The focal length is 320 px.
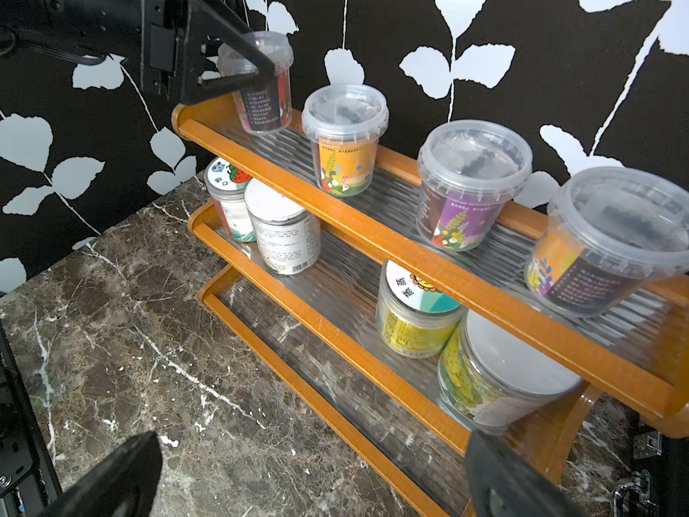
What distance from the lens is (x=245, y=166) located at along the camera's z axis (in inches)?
12.57

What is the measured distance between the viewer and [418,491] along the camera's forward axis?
392 mm

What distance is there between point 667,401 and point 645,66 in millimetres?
341

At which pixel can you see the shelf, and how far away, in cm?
(349, 210), 27.8 cm

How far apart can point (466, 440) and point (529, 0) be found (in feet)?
1.49

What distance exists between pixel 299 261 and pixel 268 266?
5.2 cm

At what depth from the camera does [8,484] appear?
14.94 inches

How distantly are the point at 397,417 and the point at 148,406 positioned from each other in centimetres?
37.5

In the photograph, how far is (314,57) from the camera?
65.5 cm

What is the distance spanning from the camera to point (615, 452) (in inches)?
17.51

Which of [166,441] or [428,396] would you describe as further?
[166,441]

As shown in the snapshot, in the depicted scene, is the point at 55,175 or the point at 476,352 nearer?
the point at 476,352

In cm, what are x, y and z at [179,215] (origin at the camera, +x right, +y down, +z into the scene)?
(-37.8, -9.1, 69.0)

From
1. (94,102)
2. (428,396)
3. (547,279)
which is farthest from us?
(94,102)

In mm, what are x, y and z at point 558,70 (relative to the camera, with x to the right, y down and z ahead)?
(253, -210, 421)

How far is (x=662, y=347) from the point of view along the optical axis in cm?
21.7

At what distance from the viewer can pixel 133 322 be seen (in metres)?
0.54

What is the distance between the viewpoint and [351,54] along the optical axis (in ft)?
1.96
